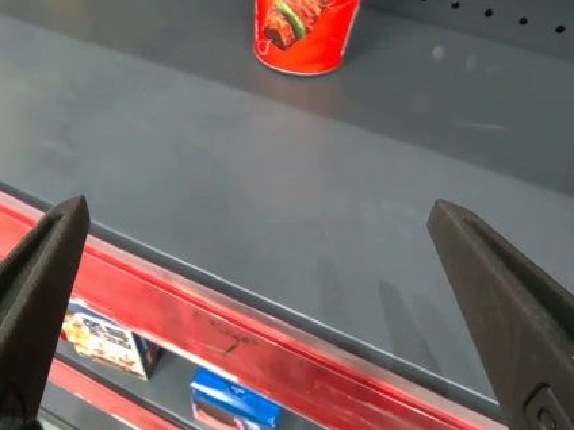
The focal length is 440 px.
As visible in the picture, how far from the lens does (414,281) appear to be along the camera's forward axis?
0.252 meters

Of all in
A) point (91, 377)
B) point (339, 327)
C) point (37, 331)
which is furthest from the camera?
point (91, 377)

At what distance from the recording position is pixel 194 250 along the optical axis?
0.234 metres

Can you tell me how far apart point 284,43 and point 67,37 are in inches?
6.34

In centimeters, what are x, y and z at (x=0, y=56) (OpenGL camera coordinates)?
(-19.9, 11.1, -28.5)

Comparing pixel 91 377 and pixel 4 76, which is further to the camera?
pixel 91 377

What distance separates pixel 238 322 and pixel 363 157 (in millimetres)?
145

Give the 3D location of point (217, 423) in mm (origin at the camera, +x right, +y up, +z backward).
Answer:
(-77, -231, -475)

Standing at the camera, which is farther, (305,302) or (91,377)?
(91,377)

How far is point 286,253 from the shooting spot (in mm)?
247

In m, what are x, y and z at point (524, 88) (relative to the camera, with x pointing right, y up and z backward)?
(0.183, 0.098, -0.370)

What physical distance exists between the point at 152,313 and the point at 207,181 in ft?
0.273

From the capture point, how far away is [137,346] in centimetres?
46.6

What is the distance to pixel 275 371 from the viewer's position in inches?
8.87

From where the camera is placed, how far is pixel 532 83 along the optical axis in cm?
37.5

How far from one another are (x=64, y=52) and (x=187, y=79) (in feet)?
0.298

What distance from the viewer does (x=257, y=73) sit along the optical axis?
331 millimetres

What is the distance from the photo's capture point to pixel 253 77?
1.073 ft

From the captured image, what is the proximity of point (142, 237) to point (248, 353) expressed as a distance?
0.273 ft

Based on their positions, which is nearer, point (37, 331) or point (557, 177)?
point (37, 331)

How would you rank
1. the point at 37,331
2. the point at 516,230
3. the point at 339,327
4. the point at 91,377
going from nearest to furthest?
1. the point at 37,331
2. the point at 339,327
3. the point at 516,230
4. the point at 91,377

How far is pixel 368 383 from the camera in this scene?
0.213 meters

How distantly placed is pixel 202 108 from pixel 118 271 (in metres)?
0.128
